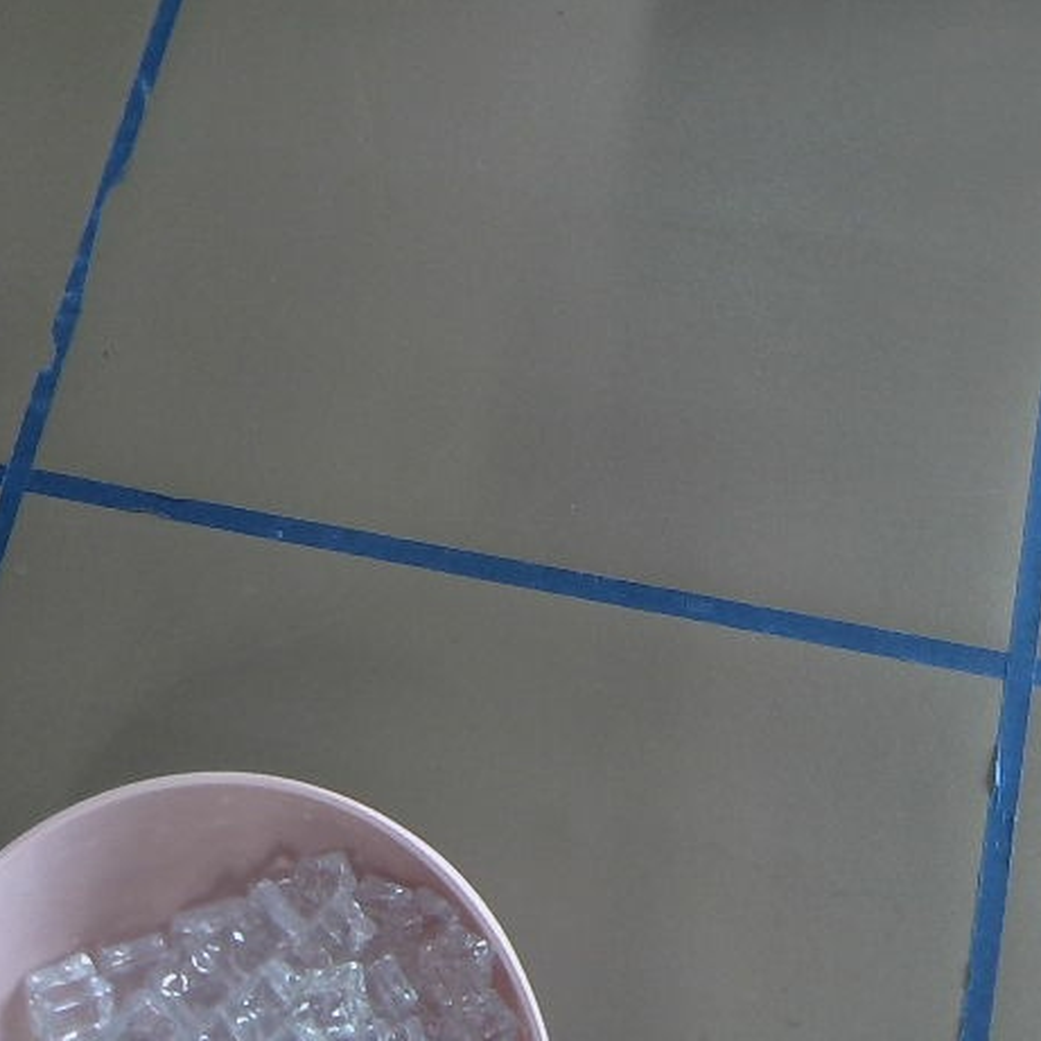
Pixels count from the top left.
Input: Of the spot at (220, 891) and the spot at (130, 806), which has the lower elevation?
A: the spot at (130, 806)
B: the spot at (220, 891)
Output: B
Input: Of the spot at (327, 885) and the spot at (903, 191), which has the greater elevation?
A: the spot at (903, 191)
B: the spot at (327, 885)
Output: B
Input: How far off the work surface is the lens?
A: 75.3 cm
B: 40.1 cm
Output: B
